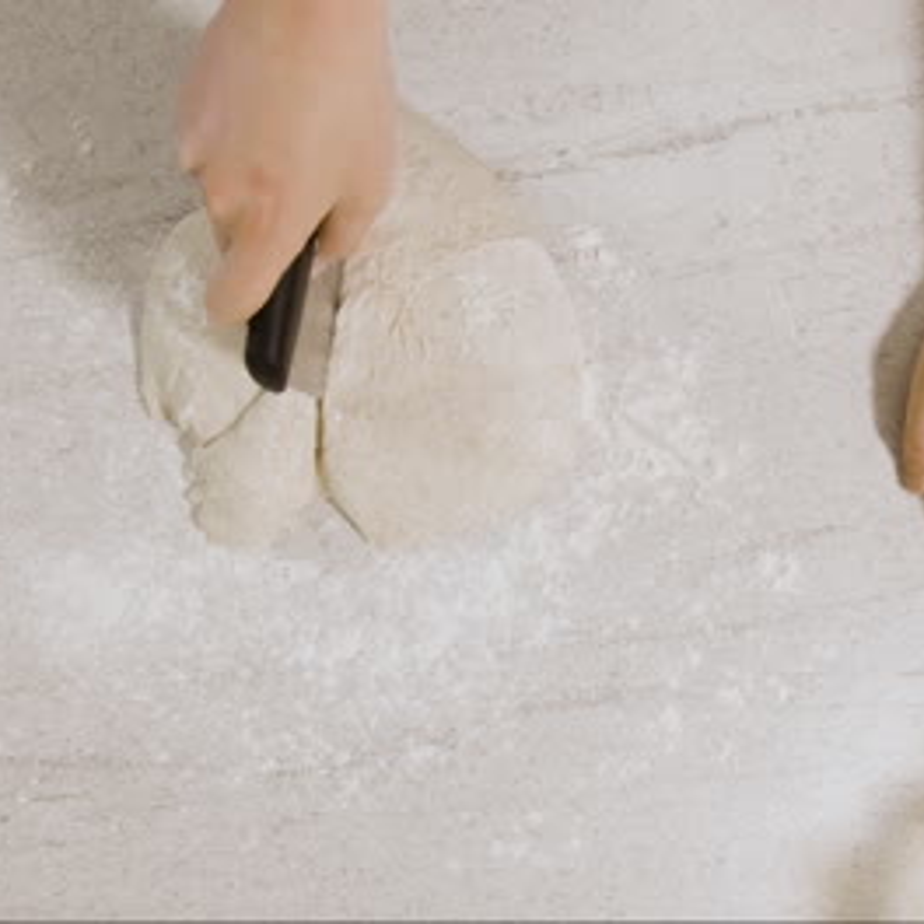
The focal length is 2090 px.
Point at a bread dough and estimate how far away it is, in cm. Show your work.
Position in the image: (390, 376)
Edges: (180, 442), (572, 306)
Size in the image = √((572 − 180)² + (442 − 306)²) = 415 px
True size ≈ 22.5 cm
Depth = focal length × true size / size in the image = 2090 × 22.5 / 415 = 113.3 cm
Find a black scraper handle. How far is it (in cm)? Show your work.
Position in the image: (278, 323)
Edges: (260, 383), (309, 239)
Size in the image = √((309 − 260)² + (383 − 239)²) = 152 px
True size ≈ 7.1 cm
Depth = focal length × true size / size in the image = 2090 × 7.1 / 152 = 97.6 cm
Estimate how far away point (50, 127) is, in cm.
118.8
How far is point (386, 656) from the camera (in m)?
1.161
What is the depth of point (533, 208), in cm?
119.4
